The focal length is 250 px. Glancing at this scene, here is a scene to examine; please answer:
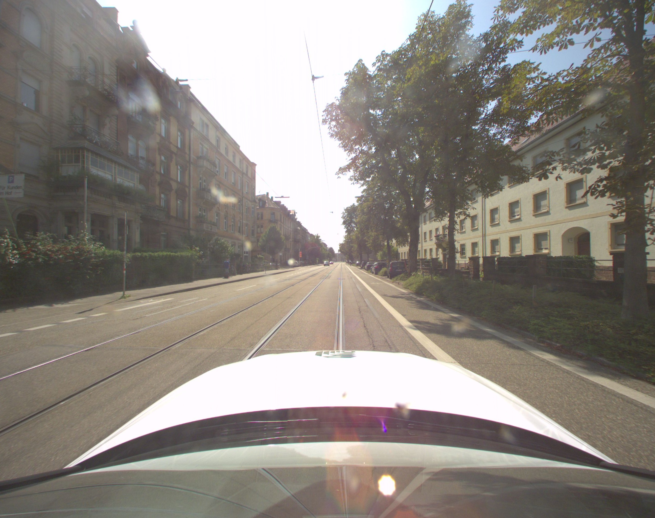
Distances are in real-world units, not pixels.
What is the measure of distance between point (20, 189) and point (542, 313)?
15245 millimetres

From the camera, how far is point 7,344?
4.71 m

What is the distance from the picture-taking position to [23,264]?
8540 mm

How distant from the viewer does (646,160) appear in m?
3.84

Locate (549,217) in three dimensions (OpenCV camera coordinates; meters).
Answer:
(15.57, -2.83, 17.54)

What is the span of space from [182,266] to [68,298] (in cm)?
715

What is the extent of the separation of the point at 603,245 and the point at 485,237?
38.1 ft

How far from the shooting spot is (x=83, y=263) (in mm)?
10412

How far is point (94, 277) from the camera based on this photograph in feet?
36.4

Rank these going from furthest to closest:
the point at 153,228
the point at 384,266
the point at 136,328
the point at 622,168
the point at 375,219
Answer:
1. the point at 384,266
2. the point at 375,219
3. the point at 153,228
4. the point at 136,328
5. the point at 622,168

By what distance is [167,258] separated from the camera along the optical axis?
15566 millimetres

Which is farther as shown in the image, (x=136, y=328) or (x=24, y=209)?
(x=24, y=209)

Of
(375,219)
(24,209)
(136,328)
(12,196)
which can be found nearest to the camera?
(136,328)

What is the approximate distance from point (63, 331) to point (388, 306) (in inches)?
333

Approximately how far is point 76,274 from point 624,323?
16.7 meters

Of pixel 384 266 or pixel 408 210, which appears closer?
pixel 408 210

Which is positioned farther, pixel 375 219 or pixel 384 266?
pixel 384 266

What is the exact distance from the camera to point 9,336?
5199 millimetres

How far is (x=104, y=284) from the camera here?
38.0 ft

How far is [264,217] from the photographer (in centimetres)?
6480

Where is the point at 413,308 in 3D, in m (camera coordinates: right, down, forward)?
(2.67, 1.65, 8.07)

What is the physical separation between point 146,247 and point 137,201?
18.2 ft

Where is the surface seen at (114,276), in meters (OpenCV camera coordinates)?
(-10.69, 0.90, 12.04)
